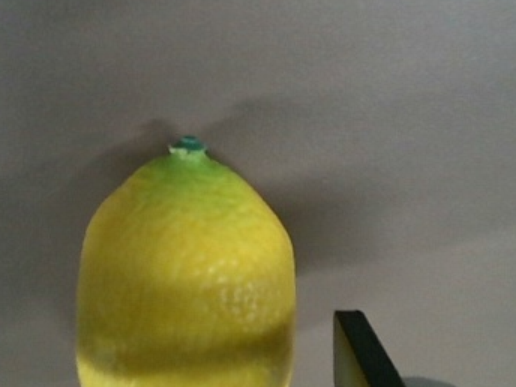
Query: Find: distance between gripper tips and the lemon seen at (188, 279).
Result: 38 millimetres
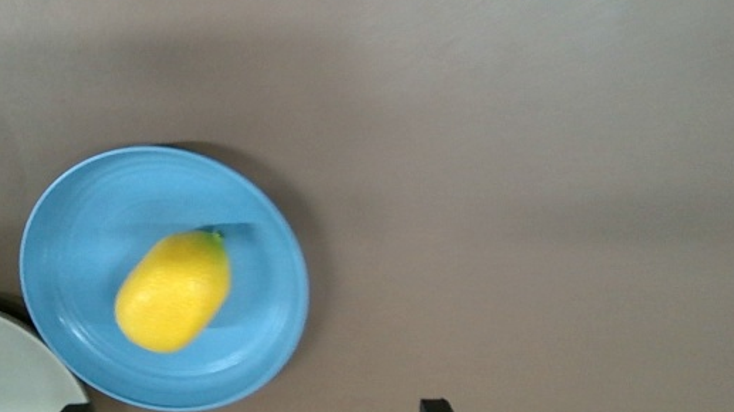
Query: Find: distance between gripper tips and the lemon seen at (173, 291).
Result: 178 millimetres
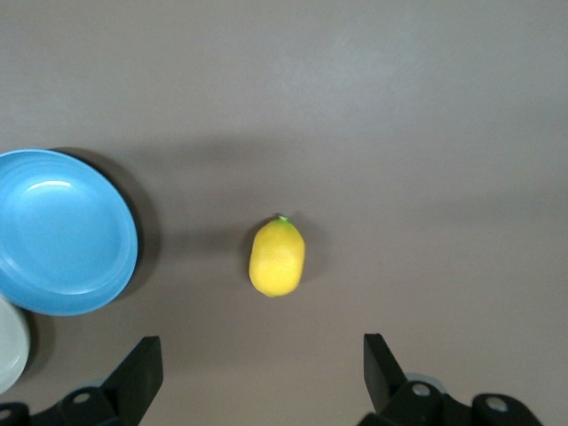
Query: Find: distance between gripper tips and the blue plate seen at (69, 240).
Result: 343 millimetres
